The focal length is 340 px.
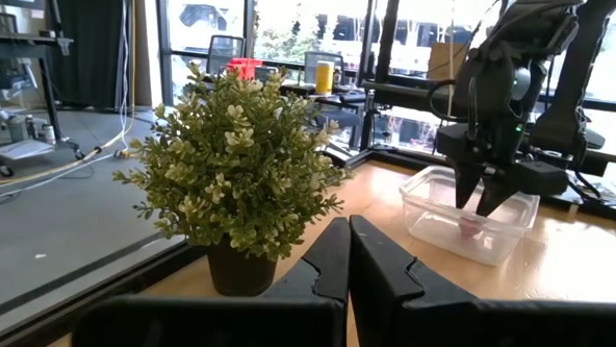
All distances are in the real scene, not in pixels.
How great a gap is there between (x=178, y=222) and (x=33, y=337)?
14.4 cm

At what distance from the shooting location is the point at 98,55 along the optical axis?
382.4cm

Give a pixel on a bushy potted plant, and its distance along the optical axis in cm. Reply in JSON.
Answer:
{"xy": [236, 170], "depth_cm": 25.3}

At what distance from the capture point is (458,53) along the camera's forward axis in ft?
3.858

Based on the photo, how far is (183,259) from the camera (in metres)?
0.377

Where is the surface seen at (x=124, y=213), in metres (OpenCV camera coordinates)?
(-1.291, 0.278, 2.391)

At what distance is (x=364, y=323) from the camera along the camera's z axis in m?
0.081

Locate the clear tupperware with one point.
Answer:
[470, 221]

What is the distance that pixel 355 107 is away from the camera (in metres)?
2.212

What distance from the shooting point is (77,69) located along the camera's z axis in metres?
3.911

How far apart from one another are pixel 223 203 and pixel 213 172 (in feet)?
0.079

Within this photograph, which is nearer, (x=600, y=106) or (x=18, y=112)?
(x=600, y=106)

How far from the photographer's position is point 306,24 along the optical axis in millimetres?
3449

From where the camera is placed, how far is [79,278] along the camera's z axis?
5.605 feet

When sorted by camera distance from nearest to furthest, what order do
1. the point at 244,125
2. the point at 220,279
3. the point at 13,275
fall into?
the point at 244,125 < the point at 220,279 < the point at 13,275

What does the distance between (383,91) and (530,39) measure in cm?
79.8

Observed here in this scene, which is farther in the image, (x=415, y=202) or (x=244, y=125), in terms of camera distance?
(x=415, y=202)

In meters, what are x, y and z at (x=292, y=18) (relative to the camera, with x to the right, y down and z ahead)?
(-0.155, -1.612, 3.492)

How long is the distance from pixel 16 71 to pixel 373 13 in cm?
348.4
